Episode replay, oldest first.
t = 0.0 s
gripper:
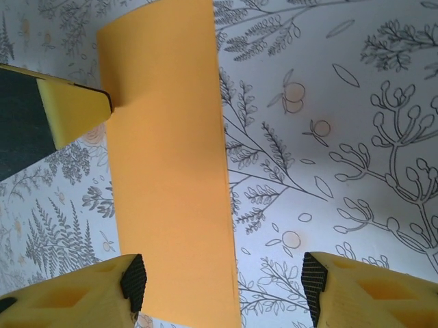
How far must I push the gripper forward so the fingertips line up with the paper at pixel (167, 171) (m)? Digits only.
0.079
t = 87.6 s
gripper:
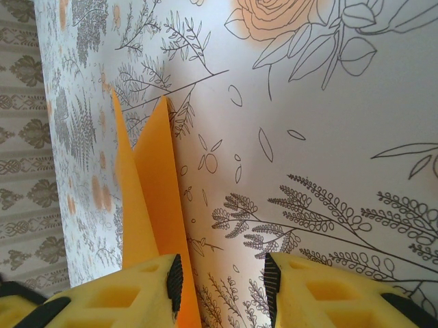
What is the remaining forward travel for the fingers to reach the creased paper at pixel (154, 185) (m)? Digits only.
0.065
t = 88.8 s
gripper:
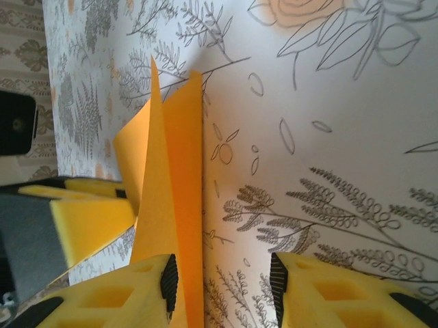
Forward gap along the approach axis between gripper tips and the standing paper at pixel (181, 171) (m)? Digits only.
0.047
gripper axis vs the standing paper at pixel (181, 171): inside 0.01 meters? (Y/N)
N
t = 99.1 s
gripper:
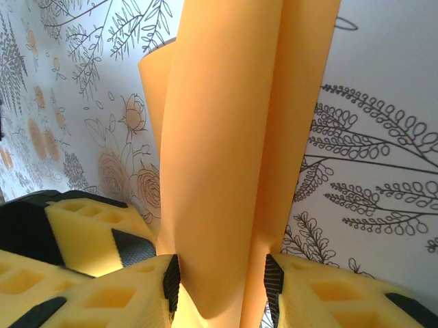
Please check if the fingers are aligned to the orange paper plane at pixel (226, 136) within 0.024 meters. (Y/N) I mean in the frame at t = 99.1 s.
N
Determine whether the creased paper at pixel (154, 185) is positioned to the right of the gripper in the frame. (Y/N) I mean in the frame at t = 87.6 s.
N
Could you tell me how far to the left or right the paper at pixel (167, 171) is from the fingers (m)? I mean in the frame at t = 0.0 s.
0.033 to the left
